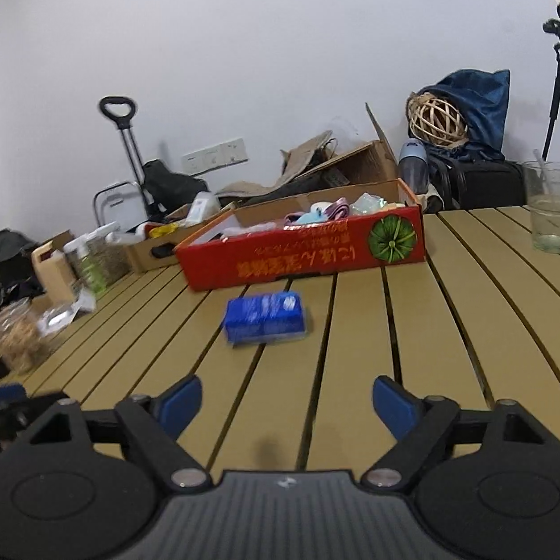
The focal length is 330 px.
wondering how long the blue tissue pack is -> around 7.2 cm
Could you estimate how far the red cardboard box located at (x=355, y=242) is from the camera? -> around 37.7 cm
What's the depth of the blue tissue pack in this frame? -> around 29.7 cm
